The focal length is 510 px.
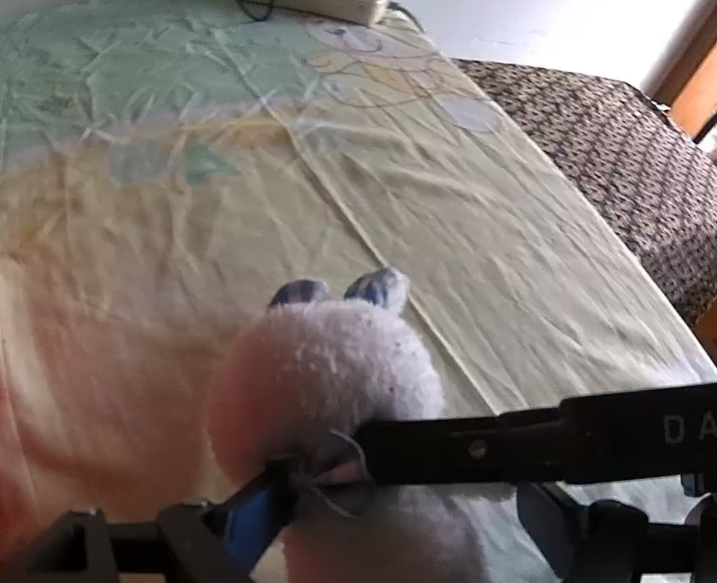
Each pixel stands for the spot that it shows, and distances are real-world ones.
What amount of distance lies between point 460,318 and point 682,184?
0.751 meters

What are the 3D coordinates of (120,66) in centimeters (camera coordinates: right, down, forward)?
(-20.4, -19.4, 36.8)

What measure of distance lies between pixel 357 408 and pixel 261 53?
0.390 m

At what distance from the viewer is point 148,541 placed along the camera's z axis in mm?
79

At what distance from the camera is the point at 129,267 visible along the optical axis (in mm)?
250

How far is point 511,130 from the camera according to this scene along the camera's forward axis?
425mm

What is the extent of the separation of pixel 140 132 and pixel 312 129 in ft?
0.401

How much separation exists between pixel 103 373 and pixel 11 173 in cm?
17.6

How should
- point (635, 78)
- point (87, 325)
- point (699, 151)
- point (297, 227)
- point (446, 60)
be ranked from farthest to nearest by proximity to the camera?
1. point (635, 78)
2. point (699, 151)
3. point (446, 60)
4. point (297, 227)
5. point (87, 325)

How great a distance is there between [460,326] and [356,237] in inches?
3.15

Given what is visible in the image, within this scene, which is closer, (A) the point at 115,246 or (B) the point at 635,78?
(A) the point at 115,246

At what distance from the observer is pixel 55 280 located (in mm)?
234

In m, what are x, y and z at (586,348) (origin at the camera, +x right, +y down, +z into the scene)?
(0.137, 0.032, 0.283)

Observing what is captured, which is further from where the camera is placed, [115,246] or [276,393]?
[115,246]

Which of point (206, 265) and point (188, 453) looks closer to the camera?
point (188, 453)

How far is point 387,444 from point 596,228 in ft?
1.043

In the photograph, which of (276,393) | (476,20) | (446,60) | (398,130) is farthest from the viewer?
(476,20)

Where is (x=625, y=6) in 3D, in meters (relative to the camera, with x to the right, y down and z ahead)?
(0.520, -0.609, 0.822)

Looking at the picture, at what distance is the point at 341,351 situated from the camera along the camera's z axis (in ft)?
0.446

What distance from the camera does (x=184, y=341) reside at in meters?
0.230

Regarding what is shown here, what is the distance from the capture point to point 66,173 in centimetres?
28.3

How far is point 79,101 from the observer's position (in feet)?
1.088

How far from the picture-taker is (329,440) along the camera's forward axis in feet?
0.403
